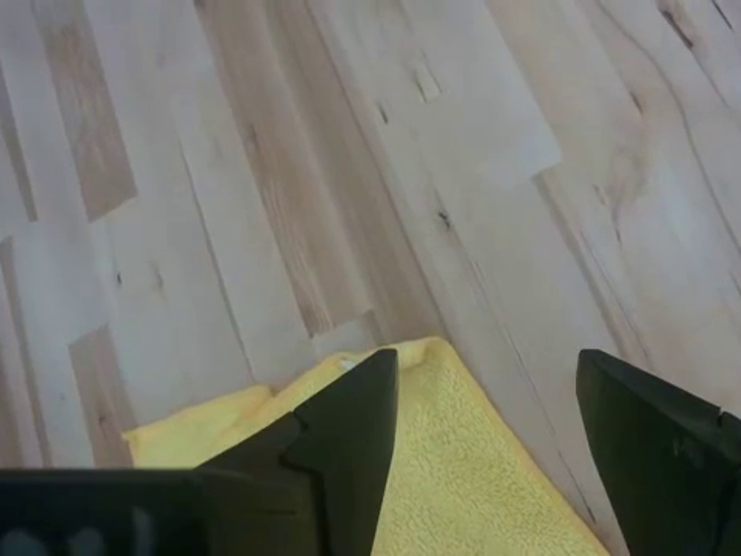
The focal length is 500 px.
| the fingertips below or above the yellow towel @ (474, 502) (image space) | Above. |
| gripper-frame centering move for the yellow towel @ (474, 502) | 0.7 centimetres right; 14.0 centimetres down. |
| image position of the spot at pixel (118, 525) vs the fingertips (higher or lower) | Lower. |
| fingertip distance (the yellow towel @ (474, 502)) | 17.5 centimetres. |
